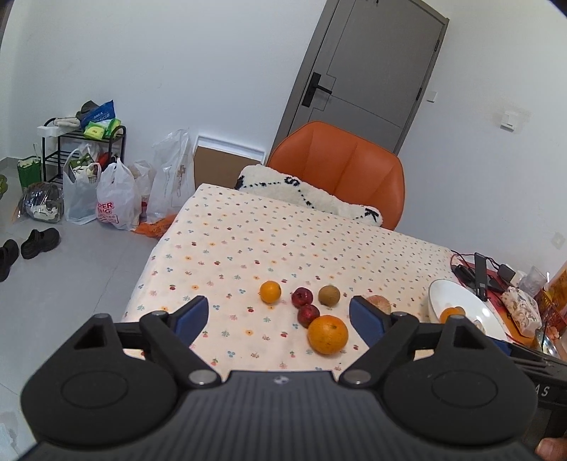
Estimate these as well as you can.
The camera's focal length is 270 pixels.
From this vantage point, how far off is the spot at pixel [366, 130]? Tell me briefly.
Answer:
Approximately 1.656 m.
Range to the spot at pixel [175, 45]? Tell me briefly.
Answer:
About 1.208 m from the camera.
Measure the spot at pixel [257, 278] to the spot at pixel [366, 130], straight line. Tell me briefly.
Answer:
It comes to 1.666 m.
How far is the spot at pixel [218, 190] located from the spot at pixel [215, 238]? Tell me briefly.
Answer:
My estimate is 0.165 m.
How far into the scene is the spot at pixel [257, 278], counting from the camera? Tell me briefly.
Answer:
Roughly 0.329 m.
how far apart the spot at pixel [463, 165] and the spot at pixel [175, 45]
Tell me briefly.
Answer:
Just about 1.823 m.
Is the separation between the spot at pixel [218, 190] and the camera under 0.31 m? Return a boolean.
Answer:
false
